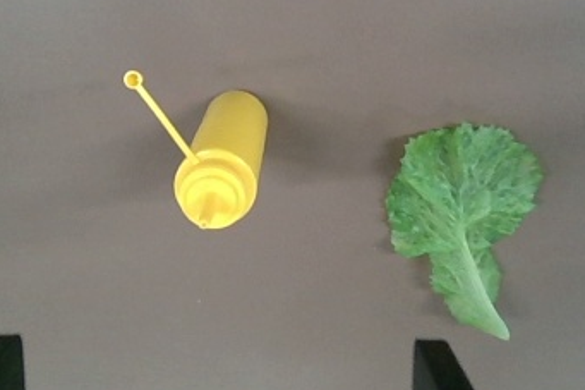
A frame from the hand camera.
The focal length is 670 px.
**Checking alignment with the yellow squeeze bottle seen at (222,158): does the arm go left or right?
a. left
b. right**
a. left

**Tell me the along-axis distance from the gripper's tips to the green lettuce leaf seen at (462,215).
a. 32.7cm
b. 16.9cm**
a. 32.7cm

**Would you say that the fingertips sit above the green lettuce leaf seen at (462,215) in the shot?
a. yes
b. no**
b. no

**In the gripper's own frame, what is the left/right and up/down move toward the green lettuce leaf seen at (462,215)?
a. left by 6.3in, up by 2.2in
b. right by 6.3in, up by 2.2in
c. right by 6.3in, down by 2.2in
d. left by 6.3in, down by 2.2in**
c. right by 6.3in, down by 2.2in

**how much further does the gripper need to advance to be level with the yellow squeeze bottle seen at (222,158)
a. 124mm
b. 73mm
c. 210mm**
c. 210mm

